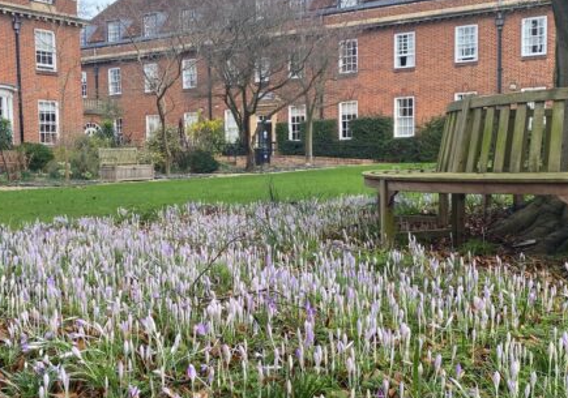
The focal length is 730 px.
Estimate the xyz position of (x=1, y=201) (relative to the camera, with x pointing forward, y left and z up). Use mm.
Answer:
(11997, 4770, -40)

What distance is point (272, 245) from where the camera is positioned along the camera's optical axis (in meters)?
5.57

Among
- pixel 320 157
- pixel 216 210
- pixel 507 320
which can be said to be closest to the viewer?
pixel 507 320

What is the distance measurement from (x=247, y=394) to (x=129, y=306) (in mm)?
1299

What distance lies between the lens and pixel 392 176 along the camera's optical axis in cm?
560

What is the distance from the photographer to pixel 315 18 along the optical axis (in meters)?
29.5

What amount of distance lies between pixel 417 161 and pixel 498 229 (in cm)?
2738

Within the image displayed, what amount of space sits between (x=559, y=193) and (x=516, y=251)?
1267 mm

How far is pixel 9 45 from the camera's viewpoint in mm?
30147

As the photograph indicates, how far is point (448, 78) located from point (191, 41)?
14.1 meters

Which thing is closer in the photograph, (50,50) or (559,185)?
(559,185)

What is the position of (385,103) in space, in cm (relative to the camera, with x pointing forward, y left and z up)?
(3717, -507, 476)

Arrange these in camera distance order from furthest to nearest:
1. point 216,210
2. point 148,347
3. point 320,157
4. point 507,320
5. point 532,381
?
point 320,157, point 216,210, point 507,320, point 148,347, point 532,381

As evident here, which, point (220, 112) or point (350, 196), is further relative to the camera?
point (220, 112)

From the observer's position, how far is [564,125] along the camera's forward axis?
5.01 meters

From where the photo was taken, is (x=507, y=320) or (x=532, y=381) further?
(x=507, y=320)

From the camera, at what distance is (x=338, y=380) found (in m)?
2.73

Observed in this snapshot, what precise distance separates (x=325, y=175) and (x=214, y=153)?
35.0 ft

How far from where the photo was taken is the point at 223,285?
4.30 m

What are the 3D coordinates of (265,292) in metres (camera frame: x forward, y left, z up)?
(3.81, 0.10, -0.50)

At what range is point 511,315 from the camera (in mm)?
3654

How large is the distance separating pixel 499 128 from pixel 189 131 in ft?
84.4

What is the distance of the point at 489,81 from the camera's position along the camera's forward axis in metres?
34.6
